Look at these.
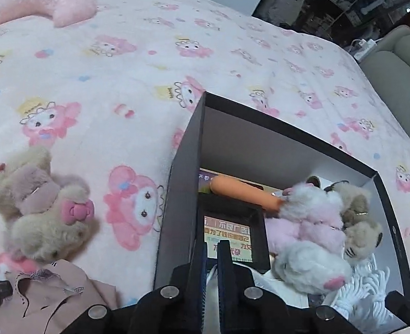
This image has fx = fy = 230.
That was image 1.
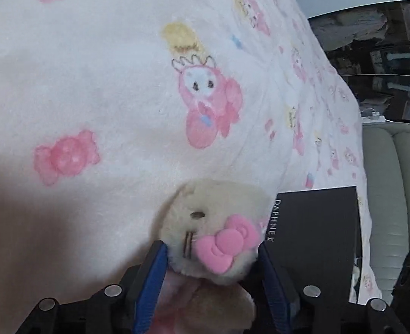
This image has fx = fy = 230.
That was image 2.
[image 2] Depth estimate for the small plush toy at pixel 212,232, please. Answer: Approx. 11 cm
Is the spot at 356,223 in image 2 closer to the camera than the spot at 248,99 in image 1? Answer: Yes
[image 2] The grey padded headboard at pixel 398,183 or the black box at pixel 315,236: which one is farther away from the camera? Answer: The grey padded headboard
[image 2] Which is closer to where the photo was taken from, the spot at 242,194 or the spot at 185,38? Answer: The spot at 242,194
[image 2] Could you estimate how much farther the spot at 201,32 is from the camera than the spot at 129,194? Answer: Approx. 7 cm
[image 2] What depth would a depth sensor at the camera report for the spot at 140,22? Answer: Approx. 13 cm
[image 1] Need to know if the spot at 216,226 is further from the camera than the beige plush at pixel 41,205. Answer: Yes
